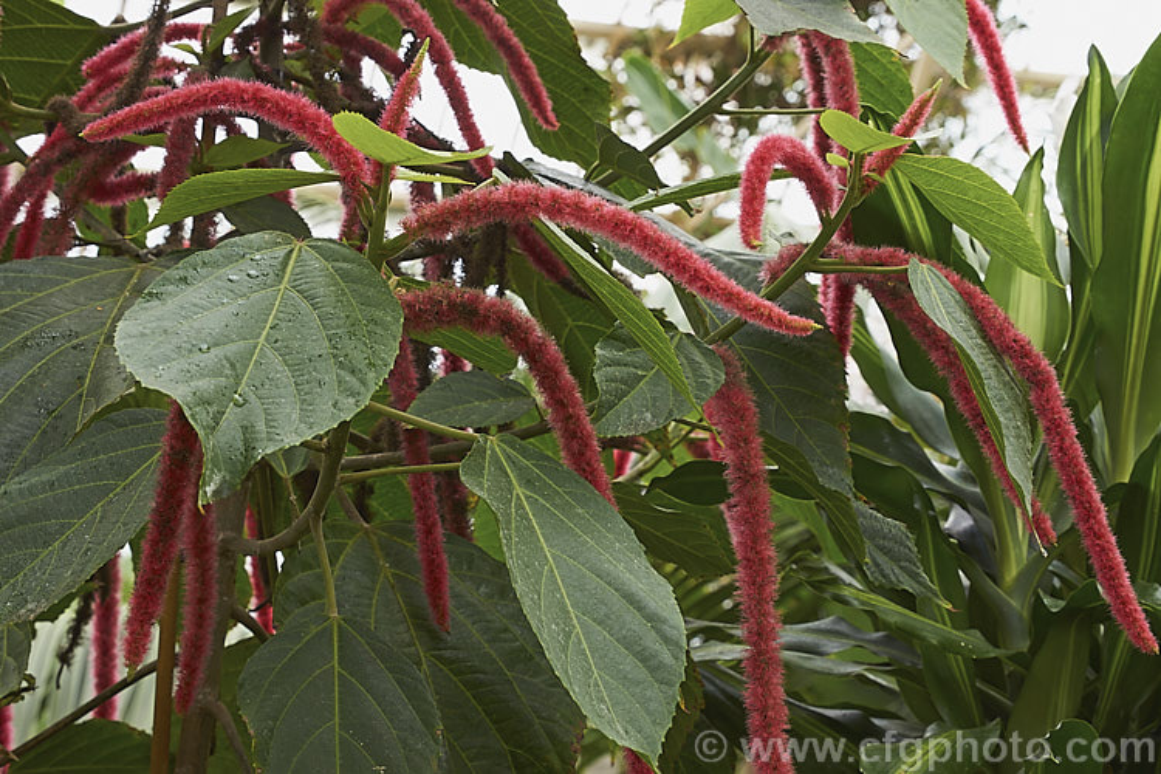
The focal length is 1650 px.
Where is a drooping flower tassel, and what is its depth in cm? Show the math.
Position in the image: (604, 226)
Opposite edges: (418, 208), (815, 325)
Apparent size = √((815 − 418)² + (325 − 208)²) = 414 px
Physical size ≈ 20.5 cm
Distance = focal length × physical size / apparent size = 1650 × 20.5 / 414 = 81.7 cm
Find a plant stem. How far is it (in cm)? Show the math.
Position in the image: (807, 254)
Opposite edges: (711, 344), (861, 155)
Apparent size = √((861 − 711)² + (344 − 155)²) = 241 px
Physical size ≈ 14.5 cm
Distance = focal length × physical size / apparent size = 1650 × 14.5 / 241 = 99.3 cm
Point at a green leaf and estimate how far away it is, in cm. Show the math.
Position in the image: (584, 590)
Opposite edges: (500, 438), (658, 751)
Apparent size = √((658 − 500)² + (751 − 438)²) = 351 px
Physical size ≈ 17.4 cm
Distance = focal length × physical size / apparent size = 1650 × 17.4 / 351 = 81.8 cm
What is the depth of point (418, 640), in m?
1.05
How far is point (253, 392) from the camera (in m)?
0.72
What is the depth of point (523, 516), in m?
0.85
